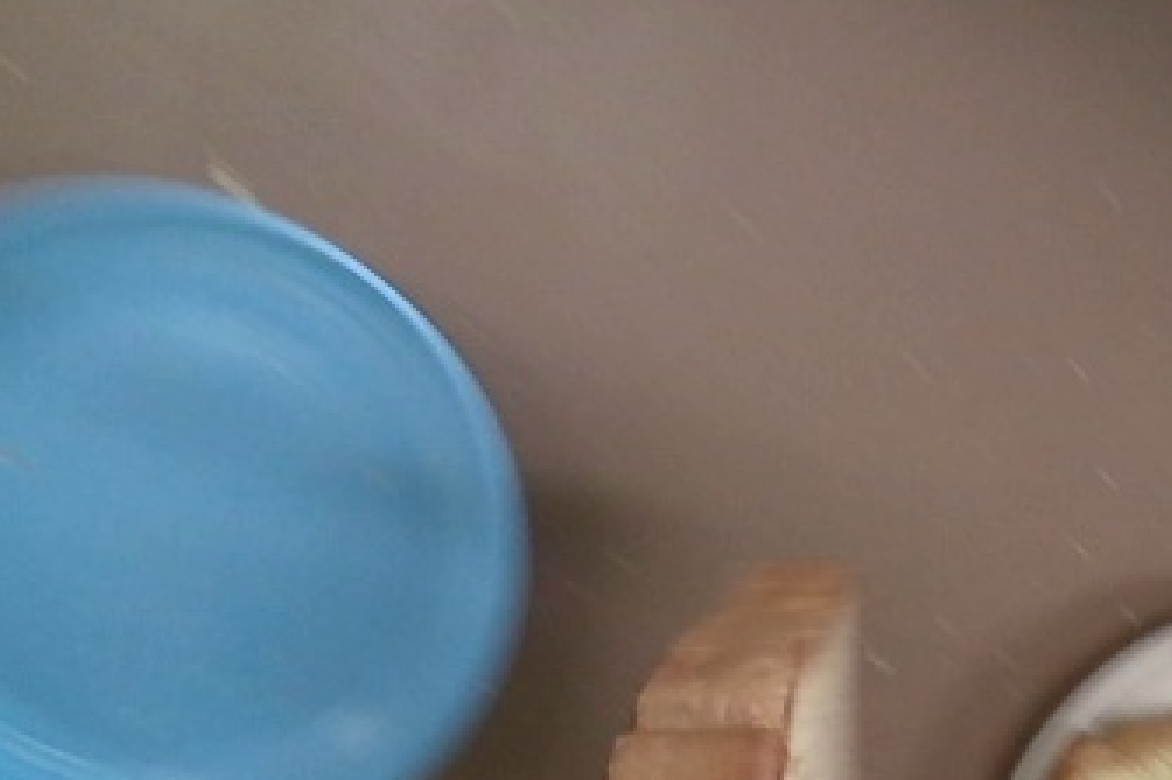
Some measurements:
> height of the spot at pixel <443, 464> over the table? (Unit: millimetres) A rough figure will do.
17mm
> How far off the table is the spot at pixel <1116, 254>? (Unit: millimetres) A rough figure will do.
0mm
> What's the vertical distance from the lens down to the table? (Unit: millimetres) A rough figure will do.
426mm
